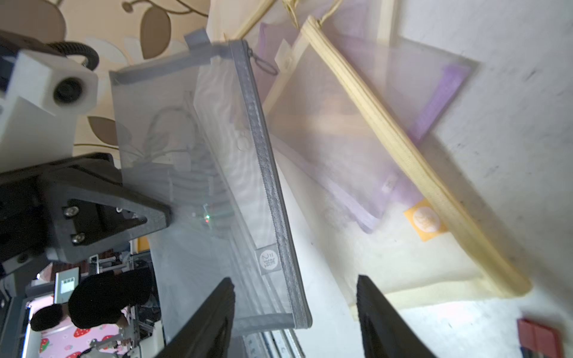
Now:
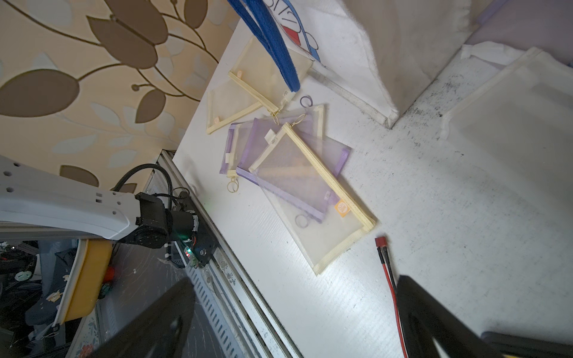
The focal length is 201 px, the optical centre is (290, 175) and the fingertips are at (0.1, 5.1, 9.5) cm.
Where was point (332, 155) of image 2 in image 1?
[412, 85]
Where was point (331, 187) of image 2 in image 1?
[400, 165]
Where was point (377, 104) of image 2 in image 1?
out of view
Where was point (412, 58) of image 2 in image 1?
out of view
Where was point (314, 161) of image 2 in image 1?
[362, 102]
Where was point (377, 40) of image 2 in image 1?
out of view
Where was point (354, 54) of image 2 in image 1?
out of view
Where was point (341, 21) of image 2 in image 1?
out of view
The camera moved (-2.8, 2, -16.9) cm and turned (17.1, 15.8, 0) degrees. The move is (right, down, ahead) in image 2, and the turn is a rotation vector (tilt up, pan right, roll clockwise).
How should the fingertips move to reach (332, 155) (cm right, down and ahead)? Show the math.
Match in image 1: (412, 85)
Lens distortion: small
With the camera's turn undone = (412, 85) rotated by (-17.1, -15.8, 0) degrees = (339, 156)
Disparity in x = 339 − 332 = 7 px, too small to triangulate
Depth ≈ 32.7 cm
Right of the camera ≈ 6.7 cm
Down from the camera ≈ -3.1 cm
From the fingertips = (right, down, depth) − fingertips = (6.7, -3.1, 32.7) − (0.1, 5.1, 9.5) = (6.6, -8.2, 23.2) cm
If I closed now, would that point be between the fingertips? no
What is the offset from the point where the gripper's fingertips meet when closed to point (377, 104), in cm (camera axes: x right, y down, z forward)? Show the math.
Match in image 1: out of view, so can't triangulate
Depth ≈ 28.2 cm
Right of the camera ≈ 12.1 cm
Down from the camera ≈ -9.3 cm
From the fingertips = (right, down, depth) − fingertips = (12.1, -9.3, 28.2) − (0.1, 5.1, 9.5) = (12.0, -14.4, 18.7) cm
If I closed now, would that point be between the fingertips? no
